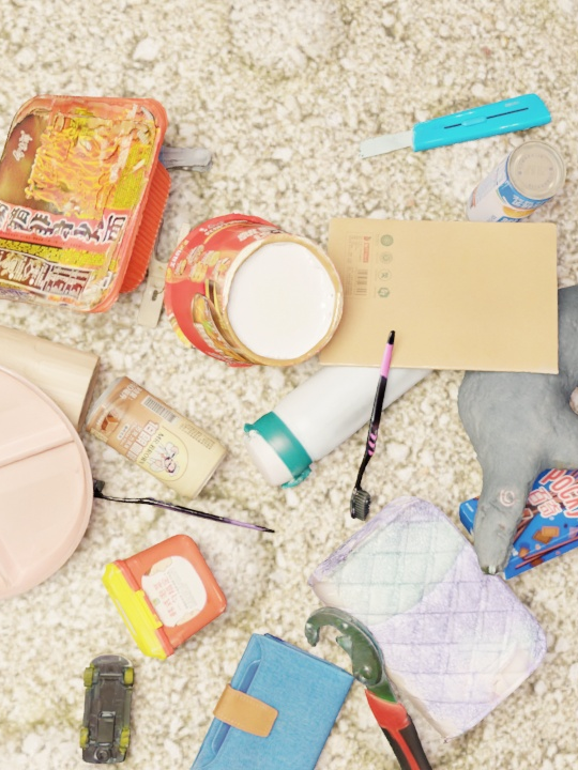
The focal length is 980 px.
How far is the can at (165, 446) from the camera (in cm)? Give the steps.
Opposite edges: (98, 397), (212, 476)
Actual span across the view ≈ 12.0 cm
Apparent span = √((212 - 98)² + (476 - 397)²) = 139 px
Depth = focal length · actual span / apparent span = 980 · 12.0 / 139 = 84.6 cm
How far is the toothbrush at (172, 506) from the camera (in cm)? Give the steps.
Opposite edges: (93, 482), (271, 533)
Actual span across the view ≈ 16.6 cm
Apparent span = √((271 - 93)² + (533 - 482)²) = 185 px
Depth = focal length · actual span / apparent span = 980 · 16.6 / 185 = 87.9 cm
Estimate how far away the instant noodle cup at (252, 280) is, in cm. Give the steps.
Opposite edges: (164, 287), (342, 287)
Actual span across the view ≈ 15.2 cm
Apparent span = 342 - 164 = 178 px
Depth = focal length · actual span / apparent span = 980 · 15.2 / 178 = 83.7 cm
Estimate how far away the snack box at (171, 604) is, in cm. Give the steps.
Opposite edges: (119, 559), (172, 654)
Actual span across the view ≈ 9.3 cm
Apparent span = √((172 - 119)² + (654 - 559)²) = 109 px
Depth = focal length · actual span / apparent span = 980 · 9.3 / 109 = 83.6 cm
